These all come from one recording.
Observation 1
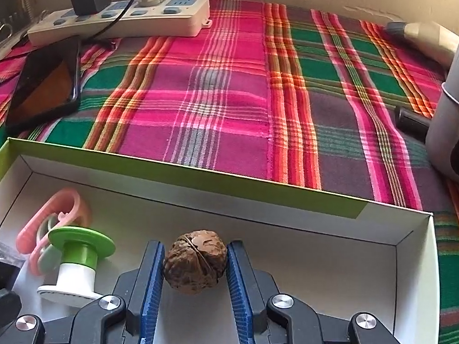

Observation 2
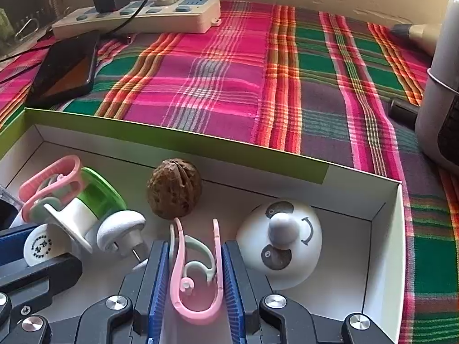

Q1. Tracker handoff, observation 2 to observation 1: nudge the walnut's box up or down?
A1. Down

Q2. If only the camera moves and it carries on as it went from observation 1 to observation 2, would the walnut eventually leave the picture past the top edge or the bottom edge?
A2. The top edge

